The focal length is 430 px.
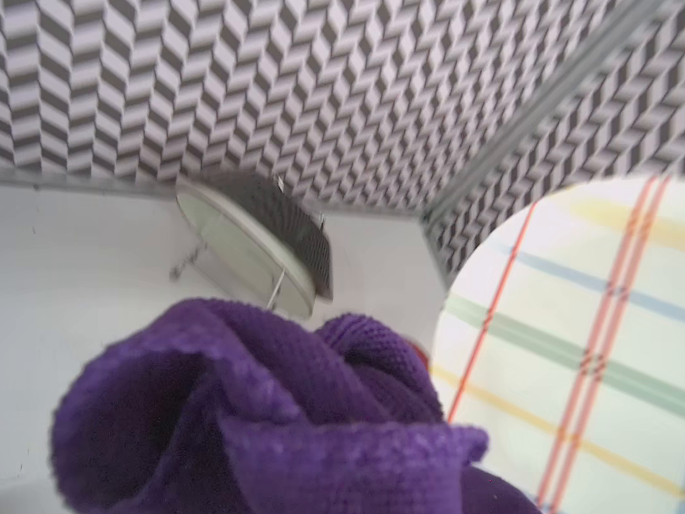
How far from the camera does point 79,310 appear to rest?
0.449m

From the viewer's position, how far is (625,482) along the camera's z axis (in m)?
0.225

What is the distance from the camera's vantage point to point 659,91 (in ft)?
1.823

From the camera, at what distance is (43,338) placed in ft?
1.374

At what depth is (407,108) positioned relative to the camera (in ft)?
2.004

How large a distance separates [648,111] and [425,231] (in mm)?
385

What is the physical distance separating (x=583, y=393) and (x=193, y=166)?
49.9 centimetres

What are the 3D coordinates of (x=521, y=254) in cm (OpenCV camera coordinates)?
(10.5, -0.2, 26.2)

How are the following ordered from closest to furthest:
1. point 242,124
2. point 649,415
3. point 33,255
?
point 649,415 → point 33,255 → point 242,124

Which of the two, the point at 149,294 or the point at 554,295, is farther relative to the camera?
the point at 149,294

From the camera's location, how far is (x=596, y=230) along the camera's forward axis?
25.5cm

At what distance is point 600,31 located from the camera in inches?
22.76

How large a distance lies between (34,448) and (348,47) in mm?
488

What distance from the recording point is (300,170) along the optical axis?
64.9 cm

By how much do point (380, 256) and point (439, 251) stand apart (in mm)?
133

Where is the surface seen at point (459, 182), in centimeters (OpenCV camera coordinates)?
(21.1, -12.9, 79.0)

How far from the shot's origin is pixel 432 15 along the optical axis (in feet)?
1.577

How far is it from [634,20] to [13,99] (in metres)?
0.728

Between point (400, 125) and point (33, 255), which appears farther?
point (400, 125)

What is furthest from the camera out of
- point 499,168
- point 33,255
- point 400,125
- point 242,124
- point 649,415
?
point 499,168

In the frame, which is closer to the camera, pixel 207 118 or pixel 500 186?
pixel 207 118

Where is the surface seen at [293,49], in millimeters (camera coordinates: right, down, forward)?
(-53, -214, 458)

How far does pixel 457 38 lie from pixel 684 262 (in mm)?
387
